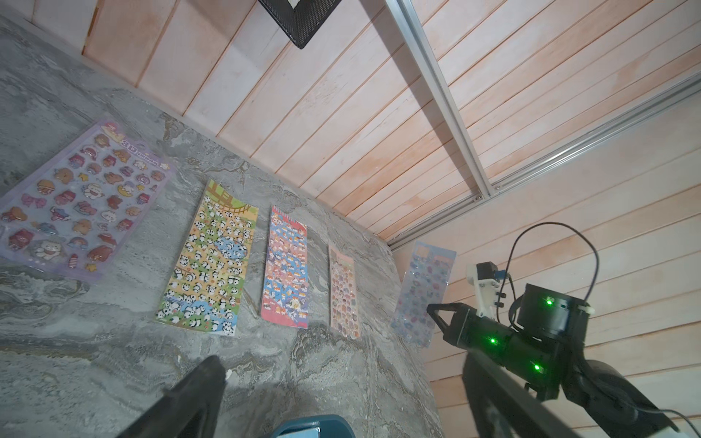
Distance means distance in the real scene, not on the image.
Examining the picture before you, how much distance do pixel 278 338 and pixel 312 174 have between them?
37.5 centimetres

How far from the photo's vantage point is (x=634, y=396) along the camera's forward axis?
275 millimetres

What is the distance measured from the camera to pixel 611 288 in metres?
0.588

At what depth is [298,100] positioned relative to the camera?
47.8 centimetres

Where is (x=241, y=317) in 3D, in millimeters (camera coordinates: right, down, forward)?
(-147, 125, 354)

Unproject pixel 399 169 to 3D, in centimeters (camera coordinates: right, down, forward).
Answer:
(15.2, -14.2, 68.2)

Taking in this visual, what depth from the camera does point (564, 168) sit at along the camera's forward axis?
2.337ft

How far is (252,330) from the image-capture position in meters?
0.356

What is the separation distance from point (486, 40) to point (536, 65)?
147 mm

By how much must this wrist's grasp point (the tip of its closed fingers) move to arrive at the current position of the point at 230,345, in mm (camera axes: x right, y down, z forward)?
(-150, 100, 229)

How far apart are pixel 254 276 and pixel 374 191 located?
436mm

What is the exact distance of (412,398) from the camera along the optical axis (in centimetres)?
59.1

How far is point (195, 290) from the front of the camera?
1.048 ft

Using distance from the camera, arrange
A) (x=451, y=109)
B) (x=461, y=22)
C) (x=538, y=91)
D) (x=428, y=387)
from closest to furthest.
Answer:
(x=461, y=22), (x=451, y=109), (x=538, y=91), (x=428, y=387)

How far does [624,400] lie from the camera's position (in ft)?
0.884

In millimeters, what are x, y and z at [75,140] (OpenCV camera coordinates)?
(-318, -94, 290)

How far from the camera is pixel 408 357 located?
0.661 m

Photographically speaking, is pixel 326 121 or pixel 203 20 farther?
pixel 326 121

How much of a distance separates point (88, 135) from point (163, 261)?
0.562 feet

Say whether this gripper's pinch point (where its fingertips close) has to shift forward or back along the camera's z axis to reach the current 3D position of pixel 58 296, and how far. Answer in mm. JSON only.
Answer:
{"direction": "forward", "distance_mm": 131}

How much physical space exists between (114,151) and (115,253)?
136mm

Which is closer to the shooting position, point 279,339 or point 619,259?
point 279,339

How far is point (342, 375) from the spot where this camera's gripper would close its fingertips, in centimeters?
41.4

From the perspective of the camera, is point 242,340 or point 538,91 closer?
point 242,340

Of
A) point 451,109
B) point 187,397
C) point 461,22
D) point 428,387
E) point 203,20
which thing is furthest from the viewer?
point 428,387

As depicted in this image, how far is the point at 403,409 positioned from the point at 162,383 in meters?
0.493

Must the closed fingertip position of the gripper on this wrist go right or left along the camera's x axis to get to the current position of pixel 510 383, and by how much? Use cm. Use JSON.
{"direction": "right", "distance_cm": 5.0}
